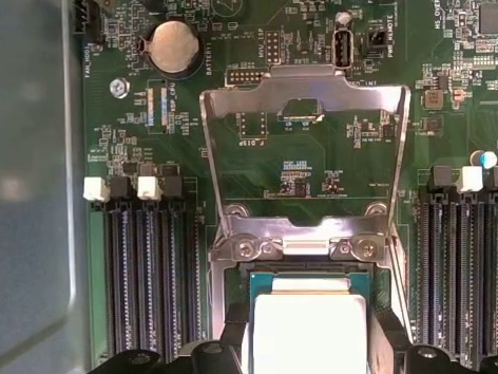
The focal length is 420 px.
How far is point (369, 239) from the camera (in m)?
0.158
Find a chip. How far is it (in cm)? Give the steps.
Pixel: (494, 13)
Endpoints: (494, 2), (494, 33)
Size in the image = 33 - 2 = 31 px
Physical size: about 1.1 cm
Distance = focal length * physical size / size in the image = 420 * 1.1 / 31 = 14.9 cm
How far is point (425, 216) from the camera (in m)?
0.158
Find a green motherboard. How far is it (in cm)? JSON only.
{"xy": [463, 31], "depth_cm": 15.7}
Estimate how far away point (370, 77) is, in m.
0.160
